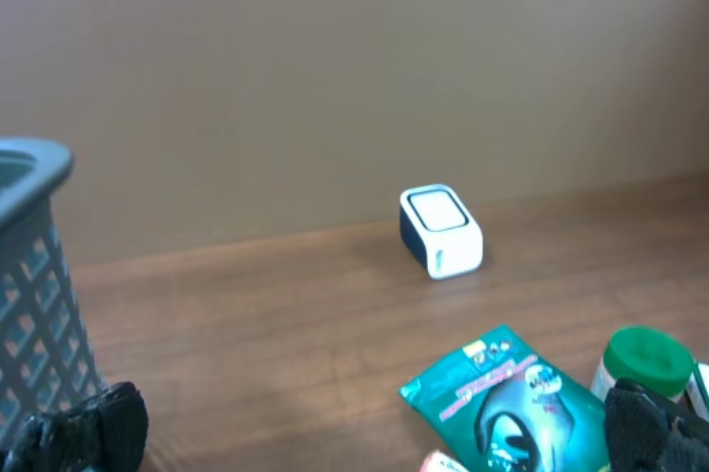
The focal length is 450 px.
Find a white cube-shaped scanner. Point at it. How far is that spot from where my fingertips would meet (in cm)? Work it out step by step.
Where the fingertips would meet: pixel (372, 405), depth: about 9.5 cm
White cube-shaped scanner: pixel (440, 232), depth: about 60.8 cm
Forward = object depth - fingertip depth = 60.8 - 9.5 = 51.3 cm
Right of the fingertips: about 8.8 cm
Down from the fingertips: about -5.5 cm
Total distance = sqrt(forward^2 + right^2 + down^2) = sqrt(51.3^2 + 8.8^2 + (-5.5)^2) = 52.3 cm
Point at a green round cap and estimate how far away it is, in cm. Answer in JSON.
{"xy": [647, 357], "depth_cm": 38.1}
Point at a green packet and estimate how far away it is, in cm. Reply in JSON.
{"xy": [517, 419], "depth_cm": 38.0}
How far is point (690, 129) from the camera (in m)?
0.86
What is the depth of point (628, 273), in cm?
62.7
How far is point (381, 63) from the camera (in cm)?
63.8
